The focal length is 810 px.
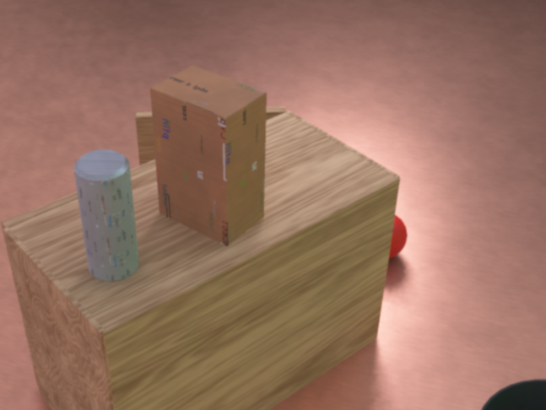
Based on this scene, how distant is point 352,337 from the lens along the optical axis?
3.676 ft

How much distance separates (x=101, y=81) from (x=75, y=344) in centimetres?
102.8

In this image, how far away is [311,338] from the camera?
104.7 centimetres

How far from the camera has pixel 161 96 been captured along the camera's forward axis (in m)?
0.83

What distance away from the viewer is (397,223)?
4.205ft

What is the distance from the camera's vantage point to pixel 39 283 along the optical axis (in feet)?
2.87

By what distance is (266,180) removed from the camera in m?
0.99

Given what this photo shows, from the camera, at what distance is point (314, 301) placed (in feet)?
3.31

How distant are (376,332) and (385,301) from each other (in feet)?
0.27

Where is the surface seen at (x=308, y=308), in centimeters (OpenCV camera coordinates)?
(4.4, 12.9, 100.6)

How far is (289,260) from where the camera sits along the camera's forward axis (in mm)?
928

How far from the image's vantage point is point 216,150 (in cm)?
82.2

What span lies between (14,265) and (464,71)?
124.8 cm

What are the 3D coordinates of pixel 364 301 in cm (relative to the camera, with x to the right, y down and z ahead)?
(12.3, 13.1, 109.4)

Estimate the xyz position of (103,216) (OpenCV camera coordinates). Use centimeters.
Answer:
(-16.5, 1.1, 78.3)
